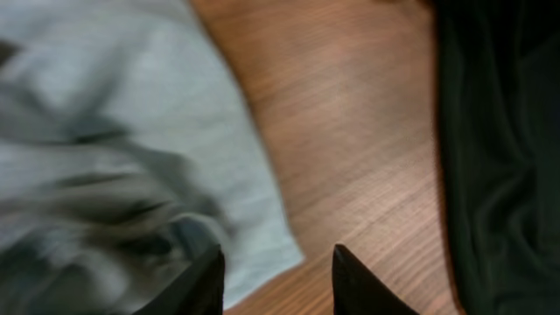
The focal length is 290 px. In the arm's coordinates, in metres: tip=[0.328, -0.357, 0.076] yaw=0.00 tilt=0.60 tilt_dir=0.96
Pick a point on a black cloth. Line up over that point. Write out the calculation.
Black cloth: at (499, 34)
Going straight down, the gripper lands at: (229, 217)
Gap right in the image ≈ 0.243 m
Gap up in the image ≈ 0.153 m
Image right, in the arm's axes = (cos(yaw), sin(yaw)) = (cos(0.00), sin(0.00)) = (1.000, 0.000)
Image up, in the arm's axes = (-sin(yaw), cos(yaw)) = (0.000, 1.000)
Move = gap right × image right + gap up × image up = 0.243 × (1.000, 0.000) + 0.153 × (0.000, 1.000) = (0.243, 0.153) m
Target = tip + move = (0.328, -0.357) + (0.243, 0.153) = (0.571, -0.204) m
Distance to move = √(0.243² + 0.153²) = 0.287 m
Already lined up (within 0.02 m)? 0.287 ≥ 0.02, so no
